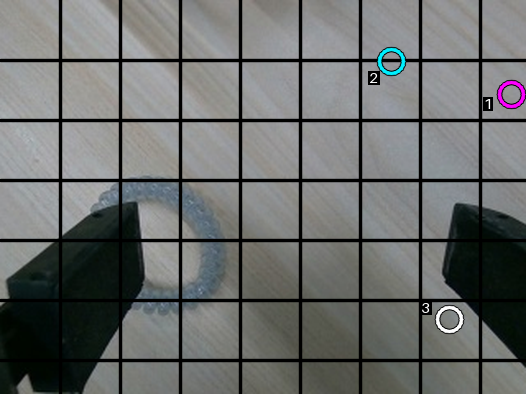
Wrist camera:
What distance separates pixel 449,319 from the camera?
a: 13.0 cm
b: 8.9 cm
a: 13.0 cm
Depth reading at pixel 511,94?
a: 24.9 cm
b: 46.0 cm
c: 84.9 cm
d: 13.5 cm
d: 13.5 cm
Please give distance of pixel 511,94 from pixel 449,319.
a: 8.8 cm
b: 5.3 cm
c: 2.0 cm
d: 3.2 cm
a: 8.8 cm
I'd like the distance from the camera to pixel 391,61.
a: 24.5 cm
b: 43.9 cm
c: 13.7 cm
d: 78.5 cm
c: 13.7 cm
